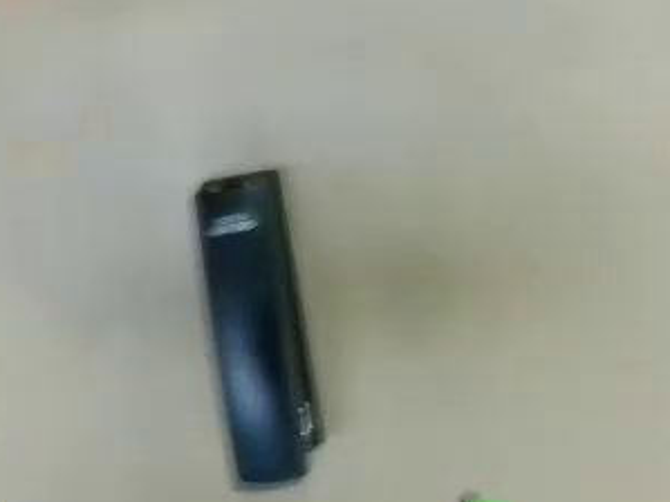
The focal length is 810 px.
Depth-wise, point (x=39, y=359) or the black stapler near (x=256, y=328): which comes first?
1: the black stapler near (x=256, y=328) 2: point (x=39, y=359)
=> 1
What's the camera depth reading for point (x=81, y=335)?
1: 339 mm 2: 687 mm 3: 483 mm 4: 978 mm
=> 1
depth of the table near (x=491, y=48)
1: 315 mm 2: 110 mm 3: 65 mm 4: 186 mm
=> 1
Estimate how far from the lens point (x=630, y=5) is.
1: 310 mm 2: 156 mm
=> 1
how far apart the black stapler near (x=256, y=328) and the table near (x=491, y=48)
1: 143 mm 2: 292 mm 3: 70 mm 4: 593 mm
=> 1
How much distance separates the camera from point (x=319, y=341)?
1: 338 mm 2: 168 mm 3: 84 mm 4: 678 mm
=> 1
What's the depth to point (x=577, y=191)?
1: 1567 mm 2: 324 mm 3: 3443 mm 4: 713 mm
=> 2
